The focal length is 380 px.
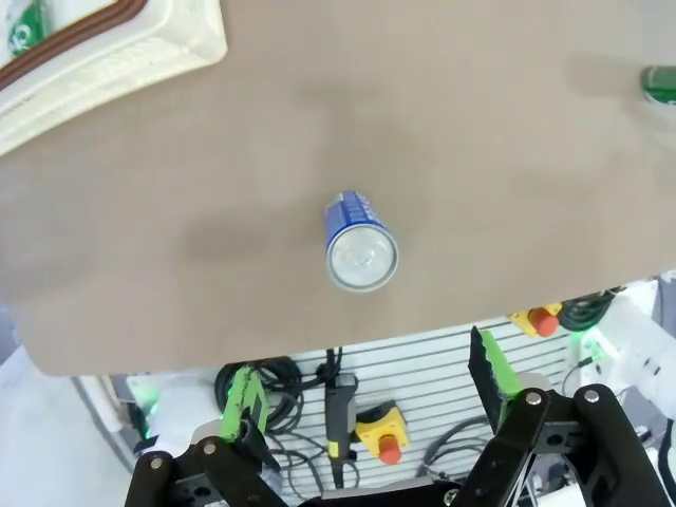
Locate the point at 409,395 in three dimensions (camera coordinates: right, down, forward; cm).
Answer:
(12.8, 24.6, 65.7)

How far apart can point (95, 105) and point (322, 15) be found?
252 millimetres

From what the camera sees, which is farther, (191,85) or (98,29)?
(191,85)

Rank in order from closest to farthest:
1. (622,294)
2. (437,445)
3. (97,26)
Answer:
(97,26), (622,294), (437,445)

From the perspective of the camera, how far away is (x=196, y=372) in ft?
1.927

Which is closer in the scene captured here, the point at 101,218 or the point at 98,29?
the point at 98,29

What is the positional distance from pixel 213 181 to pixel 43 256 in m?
0.259

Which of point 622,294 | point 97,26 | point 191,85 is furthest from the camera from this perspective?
point 622,294

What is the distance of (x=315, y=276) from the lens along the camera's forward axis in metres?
0.417

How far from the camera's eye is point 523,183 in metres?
0.392

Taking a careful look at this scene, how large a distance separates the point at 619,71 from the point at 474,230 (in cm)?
29.4

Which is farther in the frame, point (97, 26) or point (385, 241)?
point (385, 241)

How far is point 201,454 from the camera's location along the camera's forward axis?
9.5cm

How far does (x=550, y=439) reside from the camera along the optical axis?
0.278 feet

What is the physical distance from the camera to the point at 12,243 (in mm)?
376

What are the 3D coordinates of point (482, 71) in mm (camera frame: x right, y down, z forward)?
(150, -197, 348)

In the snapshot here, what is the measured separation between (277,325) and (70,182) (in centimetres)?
30.0

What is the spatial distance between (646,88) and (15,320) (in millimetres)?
937

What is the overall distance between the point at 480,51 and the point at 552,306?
396 mm

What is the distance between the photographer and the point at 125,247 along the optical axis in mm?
391

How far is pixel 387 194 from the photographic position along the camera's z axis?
0.390 metres

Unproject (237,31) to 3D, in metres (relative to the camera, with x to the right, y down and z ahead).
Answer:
(-0.100, -0.225, 0.322)

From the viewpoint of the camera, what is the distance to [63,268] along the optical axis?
0.393 meters
